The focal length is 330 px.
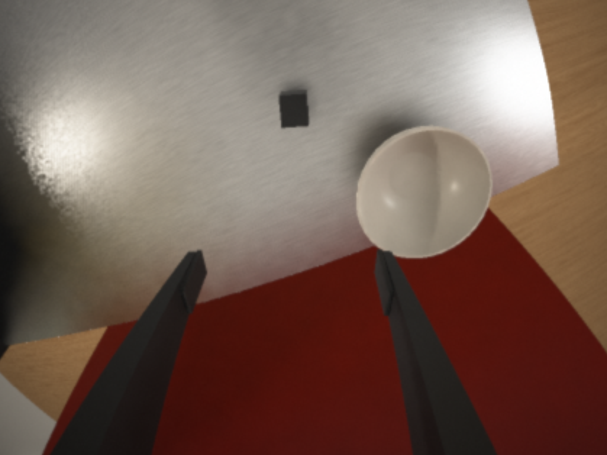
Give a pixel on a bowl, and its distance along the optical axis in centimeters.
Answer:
(423, 191), 39.9 centimeters

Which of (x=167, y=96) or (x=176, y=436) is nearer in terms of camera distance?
(x=167, y=96)

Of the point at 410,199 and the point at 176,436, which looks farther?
the point at 176,436

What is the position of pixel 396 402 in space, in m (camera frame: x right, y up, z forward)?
(0.161, -0.320, 0.531)

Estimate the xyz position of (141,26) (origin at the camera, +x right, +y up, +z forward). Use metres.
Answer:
(-0.193, 0.224, 0.302)

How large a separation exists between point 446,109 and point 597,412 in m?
0.52

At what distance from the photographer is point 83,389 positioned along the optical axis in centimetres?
90.2

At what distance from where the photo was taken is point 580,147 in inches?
42.01

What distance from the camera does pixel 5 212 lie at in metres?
0.45

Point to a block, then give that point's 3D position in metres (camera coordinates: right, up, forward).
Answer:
[293,109], at (-0.011, 0.119, 0.322)

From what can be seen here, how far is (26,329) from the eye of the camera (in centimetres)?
63.6

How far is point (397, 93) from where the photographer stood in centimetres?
34.0

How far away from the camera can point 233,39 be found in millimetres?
314

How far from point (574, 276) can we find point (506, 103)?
177.0 centimetres

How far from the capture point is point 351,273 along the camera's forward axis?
88.8 cm

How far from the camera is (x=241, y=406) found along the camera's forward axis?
0.66 meters

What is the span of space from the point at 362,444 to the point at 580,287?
1863 mm

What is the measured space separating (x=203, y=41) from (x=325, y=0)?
14.1 cm
